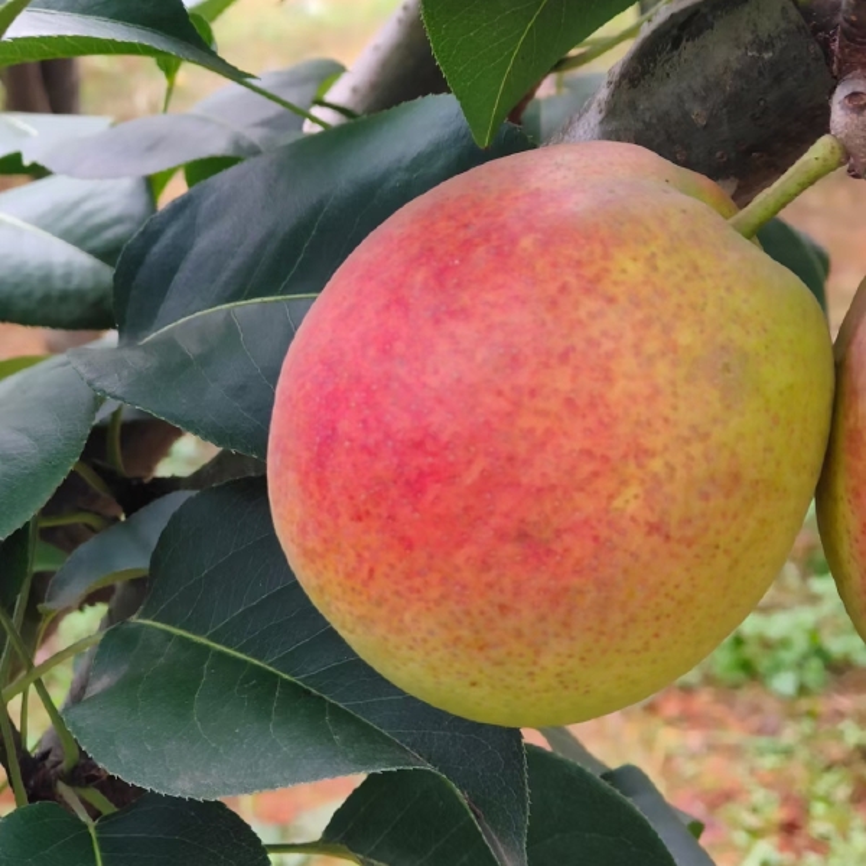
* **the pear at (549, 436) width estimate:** 75 millimeters
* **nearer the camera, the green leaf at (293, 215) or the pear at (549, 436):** The pear
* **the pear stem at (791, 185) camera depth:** 222 millimeters
